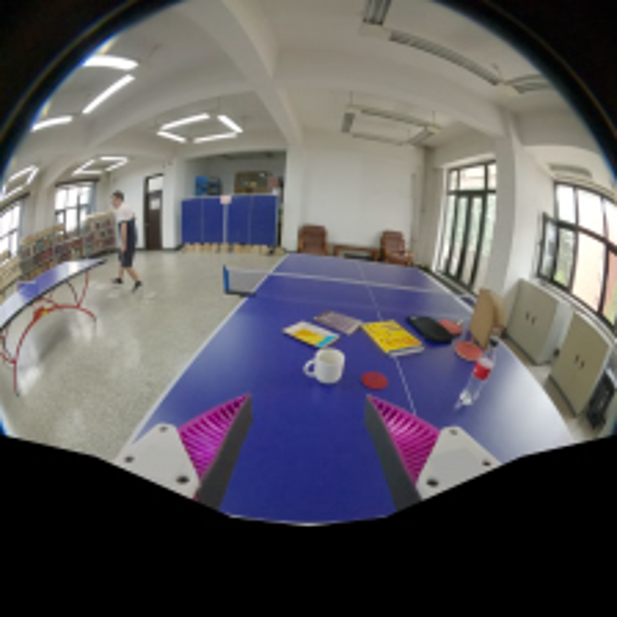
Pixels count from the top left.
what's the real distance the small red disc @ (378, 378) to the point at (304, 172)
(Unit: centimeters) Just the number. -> 618
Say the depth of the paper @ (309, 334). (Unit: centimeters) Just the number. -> 101
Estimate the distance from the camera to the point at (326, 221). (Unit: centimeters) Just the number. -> 612
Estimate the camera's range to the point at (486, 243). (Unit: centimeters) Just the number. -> 361
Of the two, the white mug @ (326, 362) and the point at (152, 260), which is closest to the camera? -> white mug @ (326, 362)
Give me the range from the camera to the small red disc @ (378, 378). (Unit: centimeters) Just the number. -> 77
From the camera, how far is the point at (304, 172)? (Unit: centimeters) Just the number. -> 563
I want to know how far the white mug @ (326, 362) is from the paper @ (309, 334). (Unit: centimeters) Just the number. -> 25
